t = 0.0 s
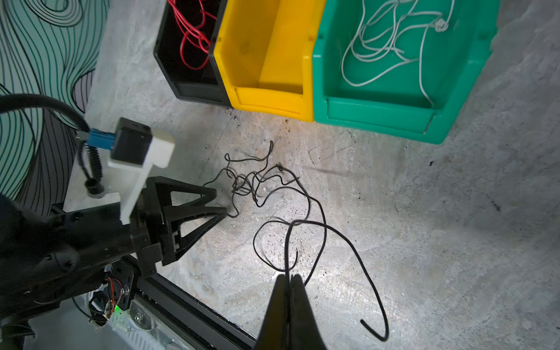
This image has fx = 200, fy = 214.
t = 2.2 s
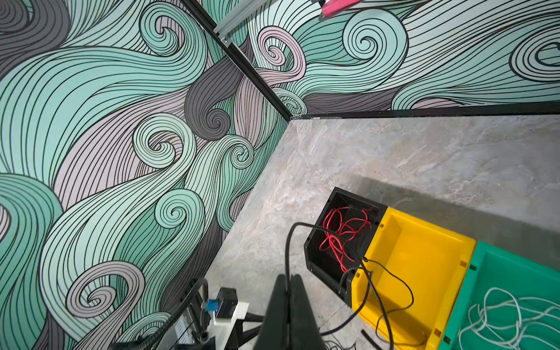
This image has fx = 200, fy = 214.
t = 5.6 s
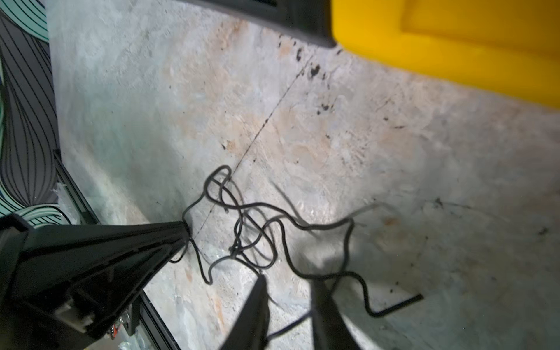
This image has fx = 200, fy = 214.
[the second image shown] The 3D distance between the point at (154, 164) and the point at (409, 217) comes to 68.9cm.
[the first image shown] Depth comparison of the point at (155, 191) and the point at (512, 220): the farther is the point at (155, 191).
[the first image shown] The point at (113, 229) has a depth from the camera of 19.7cm.
